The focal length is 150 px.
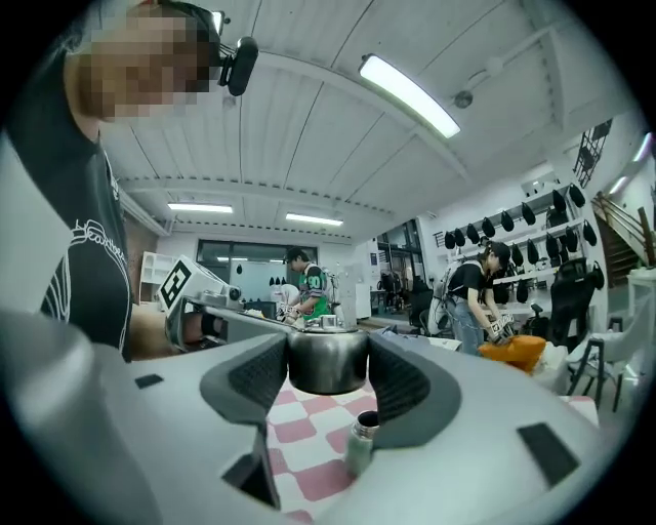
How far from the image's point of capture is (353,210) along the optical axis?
10.108ft

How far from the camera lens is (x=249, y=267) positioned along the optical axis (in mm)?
4048

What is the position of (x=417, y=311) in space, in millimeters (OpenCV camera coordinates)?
(1654, 931, 2508)

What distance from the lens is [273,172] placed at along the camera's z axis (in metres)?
2.107

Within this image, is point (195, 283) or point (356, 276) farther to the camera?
point (356, 276)

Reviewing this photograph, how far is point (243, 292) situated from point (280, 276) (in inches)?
44.09

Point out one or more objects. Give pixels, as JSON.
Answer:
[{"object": "steel lid", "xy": [328, 363]}]

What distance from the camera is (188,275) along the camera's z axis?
141 mm

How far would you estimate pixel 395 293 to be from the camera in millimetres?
5119

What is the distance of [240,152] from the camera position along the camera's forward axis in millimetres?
1630

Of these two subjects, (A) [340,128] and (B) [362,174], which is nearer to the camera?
(A) [340,128]

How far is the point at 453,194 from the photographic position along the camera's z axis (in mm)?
2241

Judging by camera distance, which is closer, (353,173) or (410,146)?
(410,146)

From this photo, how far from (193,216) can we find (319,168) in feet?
10.699

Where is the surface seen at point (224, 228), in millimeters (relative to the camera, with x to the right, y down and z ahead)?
(-2723, -857, 3657)

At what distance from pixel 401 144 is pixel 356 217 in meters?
2.119

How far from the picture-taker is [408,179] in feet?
7.638

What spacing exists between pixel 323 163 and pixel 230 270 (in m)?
3.564
